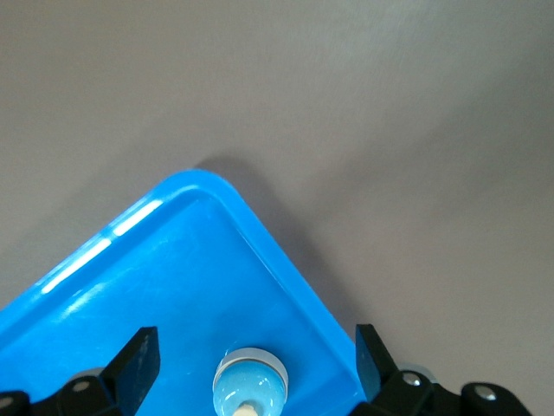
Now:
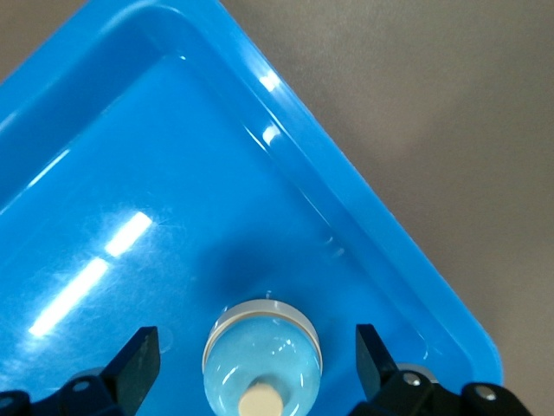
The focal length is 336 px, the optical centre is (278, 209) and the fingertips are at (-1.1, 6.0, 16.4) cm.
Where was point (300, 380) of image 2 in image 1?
[271, 403]
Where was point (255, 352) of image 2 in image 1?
[245, 384]
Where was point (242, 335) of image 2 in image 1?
[237, 372]
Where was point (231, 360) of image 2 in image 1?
[230, 388]
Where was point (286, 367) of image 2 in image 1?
[263, 395]
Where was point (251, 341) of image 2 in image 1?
[243, 377]
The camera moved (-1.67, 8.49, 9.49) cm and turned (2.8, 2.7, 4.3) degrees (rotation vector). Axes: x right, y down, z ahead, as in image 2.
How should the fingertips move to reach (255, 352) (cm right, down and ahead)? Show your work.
In image 1: (245, 384)
Lens distortion: small
With the camera's turn undone = (245, 384) rotated by (-2.8, -2.7, -4.3) degrees = (242, 409)
Shift in y = 409 − 352 = 57 px
Pixels from centre = 409 − 209 = 200 px
Depth = (focal length × move down − pixels from centre × move ahead) / shift = (336 × 8.49 − 200 × 9.49) / 57 = (2852.64 − 1898) / 57 = 954.64 / 57 = 16.7 cm
Right of the camera = (x − centre x) × depth / focal length = (255 − 278) × 16.7 / 336 = -1.1 cm
Down from the camera = (y − centre y) × depth / focal length = (352 − 209) × 16.7 / 336 = 7.1 cm
From the fingertips = (right, down, depth) − fingertips = (-1.1, 7.1, 16.7) − (-1.1, 6.0, 16.4) = (0.0, 1.1, 0.3) cm
Between the fingers? maybe
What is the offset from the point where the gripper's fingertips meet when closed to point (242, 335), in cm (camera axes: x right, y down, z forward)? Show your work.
In image 1: (237, 372)
Lens distortion: small
With the camera's turn undone = (237, 372) rotated by (-2.8, -2.7, -4.3) degrees = (233, 397)
Shift in y = 397 − 335 = 62 px
Pixels from centre = 397 − 209 = 188 px
Depth = (focal length × move down − pixels from centre × move ahead) / shift = (336 × 8.49 − 188 × 9.49) / 62 = (2852.64 − 1784.12) / 62 = 1068.52 / 62 = 17.2 cm
Right of the camera = (x − centre x) × depth / focal length = (242 − 278) × 17.2 / 336 = -1.8 cm
Down from the camera = (y − centre y) × depth / focal length = (335 − 209) × 17.2 / 336 = 6.4 cm
From the fingertips = (right, down, depth) − fingertips = (-1.8, 6.4, 17.2) − (-1.1, 6.0, 16.4) = (-0.7, 0.4, 0.8) cm
Between the fingers? maybe
